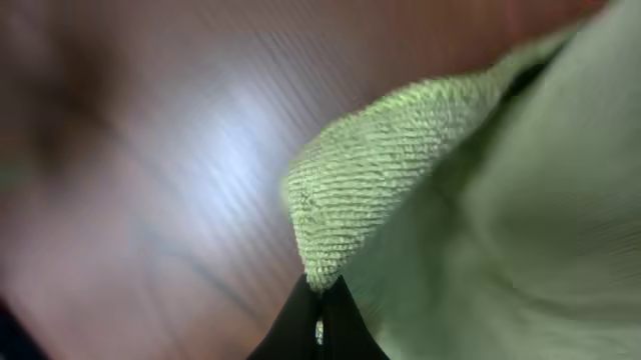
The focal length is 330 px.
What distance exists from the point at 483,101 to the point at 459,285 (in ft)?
0.311

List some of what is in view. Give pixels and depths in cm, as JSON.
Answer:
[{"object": "cloth", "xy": [471, 209], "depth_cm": 15.7}]

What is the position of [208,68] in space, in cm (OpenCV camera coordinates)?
(-6.1, -6.2, 18.2)

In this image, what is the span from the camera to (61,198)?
0.229 m

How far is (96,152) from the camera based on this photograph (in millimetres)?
213

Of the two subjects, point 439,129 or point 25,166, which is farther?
point 25,166

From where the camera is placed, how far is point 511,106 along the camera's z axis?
5.57 inches

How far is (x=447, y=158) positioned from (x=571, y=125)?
0.051 m

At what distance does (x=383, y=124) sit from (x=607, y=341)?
0.508ft

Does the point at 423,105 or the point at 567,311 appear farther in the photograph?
the point at 567,311

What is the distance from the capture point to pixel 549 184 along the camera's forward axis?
144 mm

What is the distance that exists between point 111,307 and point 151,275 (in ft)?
0.166

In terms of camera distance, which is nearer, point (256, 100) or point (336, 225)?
point (336, 225)

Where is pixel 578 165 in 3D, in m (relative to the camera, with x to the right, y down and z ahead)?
(0.114, -0.006, 0.140)

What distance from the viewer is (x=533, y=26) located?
140mm

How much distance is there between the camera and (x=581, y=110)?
0.441ft

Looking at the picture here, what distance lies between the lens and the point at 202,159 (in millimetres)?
194

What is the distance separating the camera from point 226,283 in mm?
208
